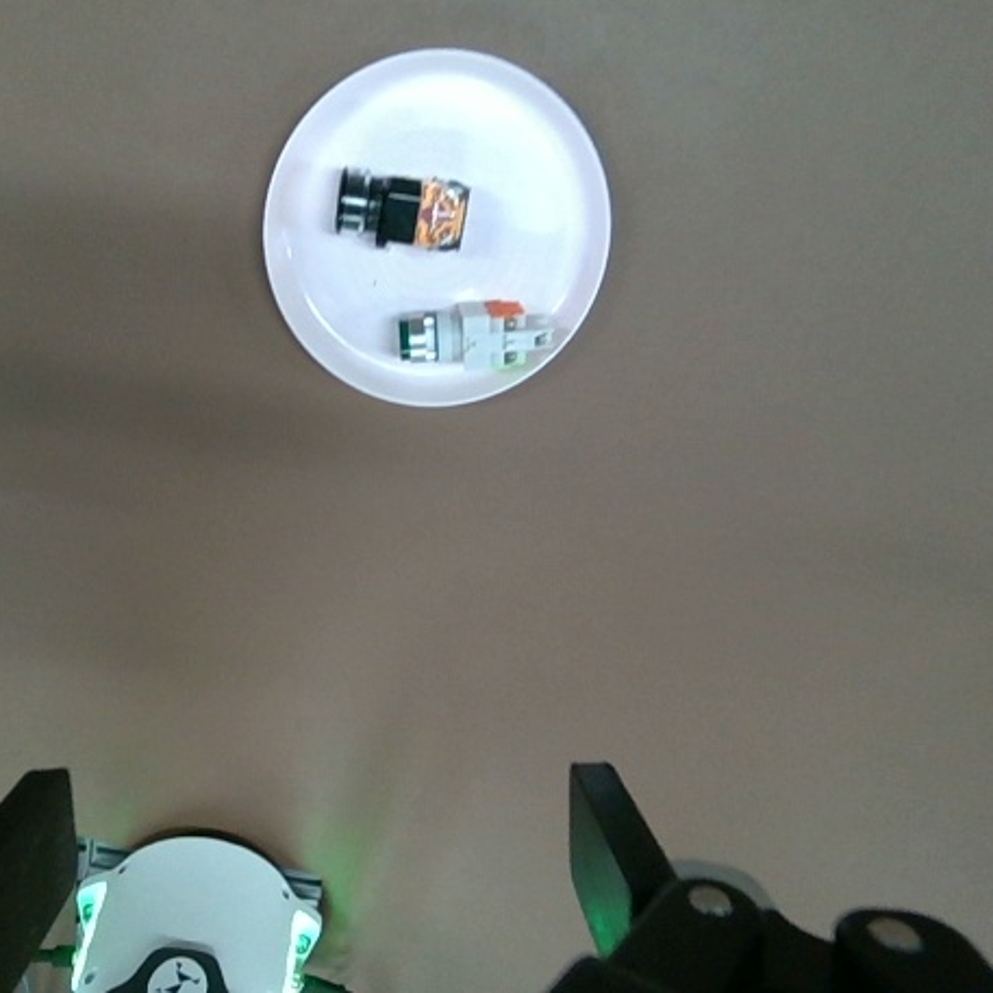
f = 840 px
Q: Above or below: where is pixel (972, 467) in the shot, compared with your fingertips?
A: Above
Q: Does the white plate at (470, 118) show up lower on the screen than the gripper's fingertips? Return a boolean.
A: False
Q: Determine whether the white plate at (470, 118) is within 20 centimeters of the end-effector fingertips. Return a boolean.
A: False
